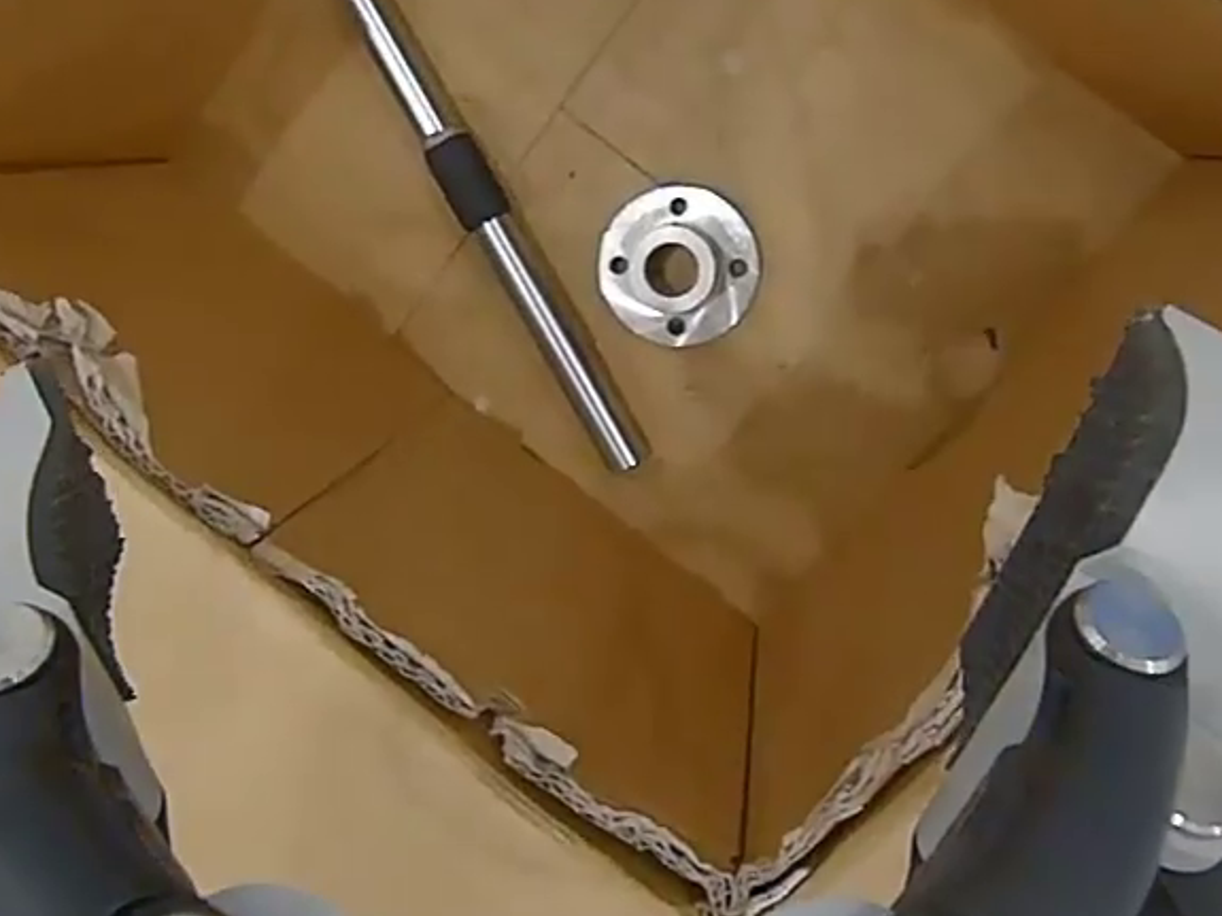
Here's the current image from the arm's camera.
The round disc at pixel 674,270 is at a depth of 367 millimetres.
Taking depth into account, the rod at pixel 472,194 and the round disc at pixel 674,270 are 78 millimetres apart.
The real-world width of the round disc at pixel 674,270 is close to 59 millimetres.
